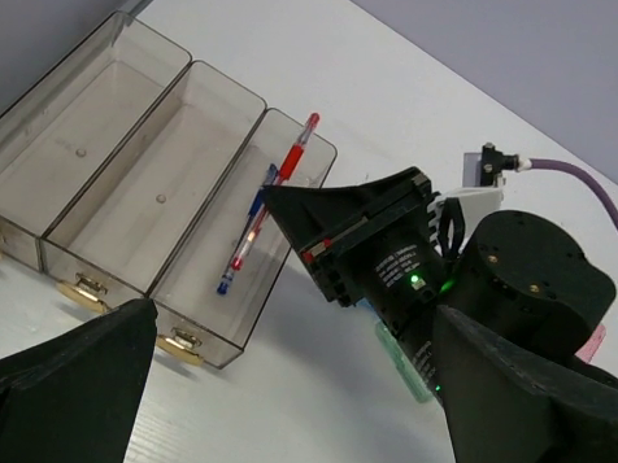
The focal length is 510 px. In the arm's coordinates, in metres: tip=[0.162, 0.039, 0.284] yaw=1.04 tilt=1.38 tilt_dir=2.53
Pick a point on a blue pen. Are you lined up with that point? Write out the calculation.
Blue pen: at (273, 171)
Going straight down, the gripper lands at: (149, 438)
Gap right in the image: about 0.078 m
Gap up in the image: about 0.258 m
Image right, in the arm's axes = (cos(yaw), sin(yaw)) = (cos(1.04), sin(1.04)) = (0.506, 0.862)
Image up, in the arm's axes = (-sin(yaw), cos(yaw)) = (-0.862, 0.506)
Move = gap right * image right + gap up * image up = 0.078 * (0.506, 0.862) + 0.258 * (-0.862, 0.506) = (-0.183, 0.198) m
Target = tip + move = (0.162, 0.039) + (-0.183, 0.198) = (-0.021, 0.237) m
Distance to move = sqrt((-0.183)^2 + 0.198^2) = 0.270 m
Lined up (within 0.02 m)? 0.270 >= 0.02, so no
